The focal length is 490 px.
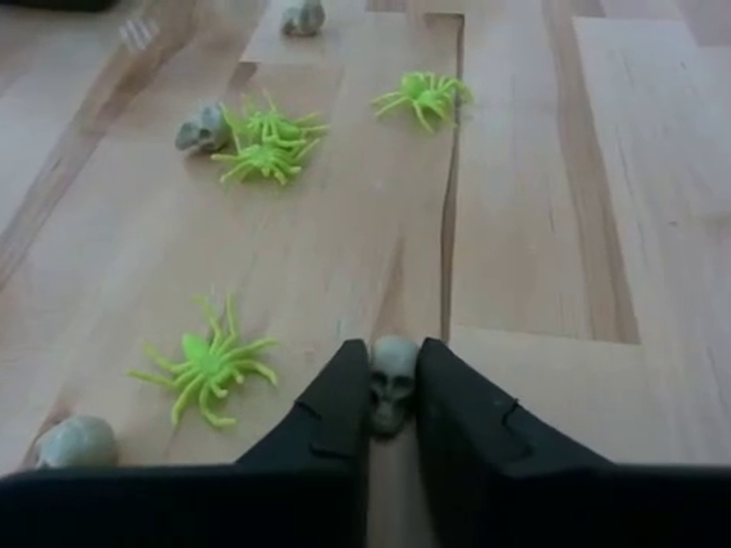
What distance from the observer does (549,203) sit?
0.470ft

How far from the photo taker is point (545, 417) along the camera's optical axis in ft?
0.347

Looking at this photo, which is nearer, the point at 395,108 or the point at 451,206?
the point at 451,206

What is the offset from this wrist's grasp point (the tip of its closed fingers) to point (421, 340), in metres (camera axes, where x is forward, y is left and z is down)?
(0.008, -0.007, -0.004)

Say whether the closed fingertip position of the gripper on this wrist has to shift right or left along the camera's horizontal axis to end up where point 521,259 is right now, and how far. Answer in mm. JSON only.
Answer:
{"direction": "right", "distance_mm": 35}

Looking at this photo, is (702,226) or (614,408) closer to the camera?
(614,408)

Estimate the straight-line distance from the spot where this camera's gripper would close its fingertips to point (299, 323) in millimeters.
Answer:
26

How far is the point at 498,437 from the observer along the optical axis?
0.065 meters

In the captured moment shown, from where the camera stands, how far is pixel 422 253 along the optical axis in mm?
133

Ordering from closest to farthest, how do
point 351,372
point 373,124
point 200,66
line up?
point 351,372, point 373,124, point 200,66

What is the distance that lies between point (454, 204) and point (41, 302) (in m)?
0.116

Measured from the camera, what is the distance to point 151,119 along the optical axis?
0.564 ft

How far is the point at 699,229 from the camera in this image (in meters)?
0.136

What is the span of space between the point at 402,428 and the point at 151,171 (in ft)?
0.370

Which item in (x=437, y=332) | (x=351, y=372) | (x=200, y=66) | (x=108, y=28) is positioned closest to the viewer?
(x=351, y=372)

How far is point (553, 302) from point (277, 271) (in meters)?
0.070

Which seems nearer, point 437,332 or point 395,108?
point 437,332

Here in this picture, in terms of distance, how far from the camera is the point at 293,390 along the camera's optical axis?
11.0 cm

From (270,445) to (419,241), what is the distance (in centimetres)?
8.4

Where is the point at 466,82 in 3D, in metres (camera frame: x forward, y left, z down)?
(0.180, -0.036, -0.069)

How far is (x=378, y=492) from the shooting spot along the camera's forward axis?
0.097m

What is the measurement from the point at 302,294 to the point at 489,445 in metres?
0.071

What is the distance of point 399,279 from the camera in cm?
12.8

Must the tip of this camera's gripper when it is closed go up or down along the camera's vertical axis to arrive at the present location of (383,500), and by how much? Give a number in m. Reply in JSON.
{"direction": "down", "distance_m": 0.024}

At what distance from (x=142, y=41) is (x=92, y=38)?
0.024 m

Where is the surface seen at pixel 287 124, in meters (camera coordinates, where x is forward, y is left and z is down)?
(0.160, 0.026, -0.049)

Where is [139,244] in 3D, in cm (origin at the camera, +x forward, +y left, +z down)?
(13.7, 6.4, -0.8)
